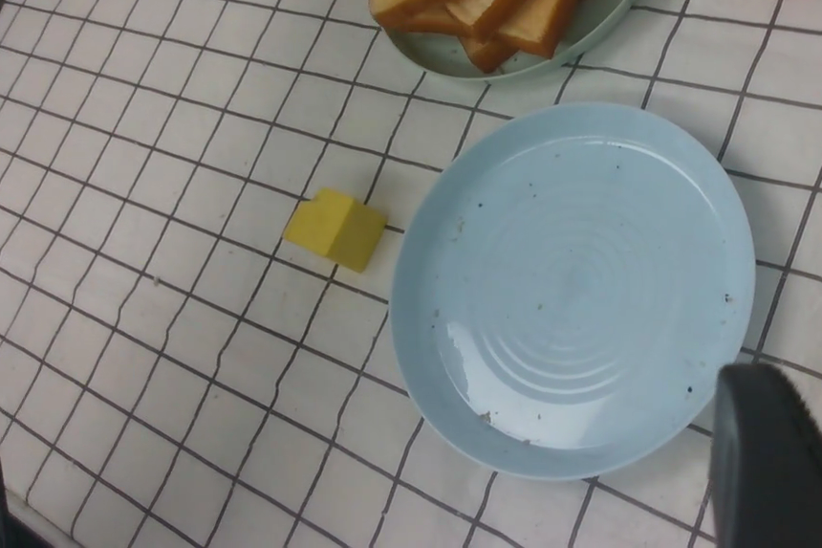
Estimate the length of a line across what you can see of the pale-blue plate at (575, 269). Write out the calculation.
Physical span ≈ 18.5 cm
Edges: (475, 459), (669, 122)
Span in pixels = √((669 − 475)² + (459 − 122)²) = 389 px
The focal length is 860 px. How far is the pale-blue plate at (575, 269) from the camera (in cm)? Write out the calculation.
Depth = focal length × physical span ÷ span in pixels = 860 × 18.5 ÷ 389 = 40.9 cm
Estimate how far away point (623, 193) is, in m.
0.436
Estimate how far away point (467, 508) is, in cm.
41.3
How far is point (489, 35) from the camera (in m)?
0.464
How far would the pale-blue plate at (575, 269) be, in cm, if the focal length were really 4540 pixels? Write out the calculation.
Depth = focal length × physical span ÷ span in pixels = 4540 × 18.5 ÷ 389 = 215.9 cm
